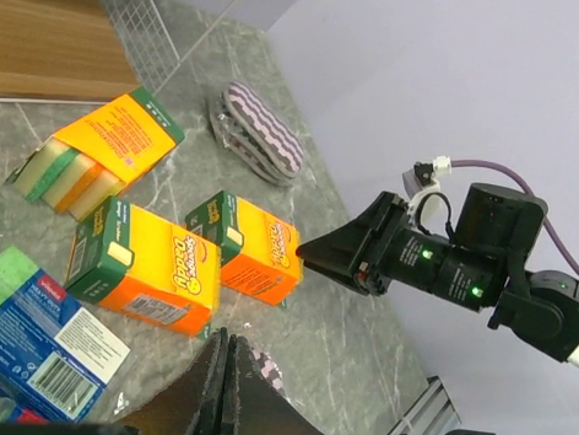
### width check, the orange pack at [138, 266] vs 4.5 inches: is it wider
No.

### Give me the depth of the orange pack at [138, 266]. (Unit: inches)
Somewhere near 15.6 inches.

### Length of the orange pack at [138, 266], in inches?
Looks like 5.4 inches.

